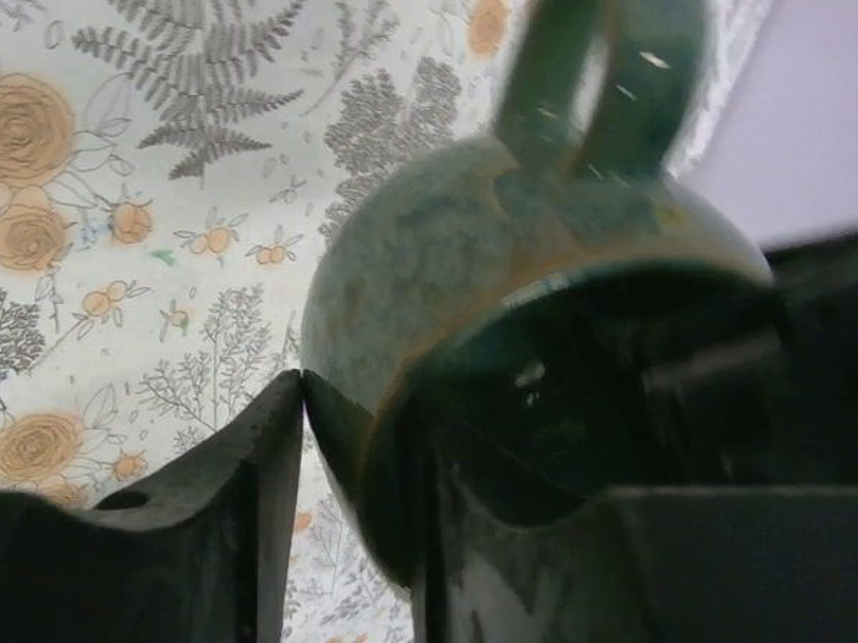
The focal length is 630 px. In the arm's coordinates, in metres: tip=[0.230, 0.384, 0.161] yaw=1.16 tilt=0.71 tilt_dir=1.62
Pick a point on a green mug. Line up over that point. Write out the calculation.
Green mug: pixel (534, 216)
Going straight down, the gripper lands at: (119, 187)
Error right in the picture ≈ 0.023 m
Error up in the picture ≈ 0.046 m (measured in the arm's xy plane; from this camera angle, the point appears below the landing spot)
Picture right, in the arm's axes = (cos(yaw), sin(yaw)) = (cos(1.16), sin(1.16)) = (0.399, 0.917)
Picture up, in the arm's axes = (-sin(yaw), cos(yaw)) = (-0.917, 0.399)
Move = error right * picture right + error up * picture up = 0.023 * (0.399, 0.917) + 0.046 * (-0.917, 0.399) = (-0.033, 0.039) m
Target = tip + move = (0.230, 0.384) + (-0.033, 0.039) = (0.197, 0.423) m
Length of the move = sqrt((-0.033)^2 + 0.039^2) = 0.051 m
Lined up before moving (within 0.02 m)? 0.051 >= 0.02, so no
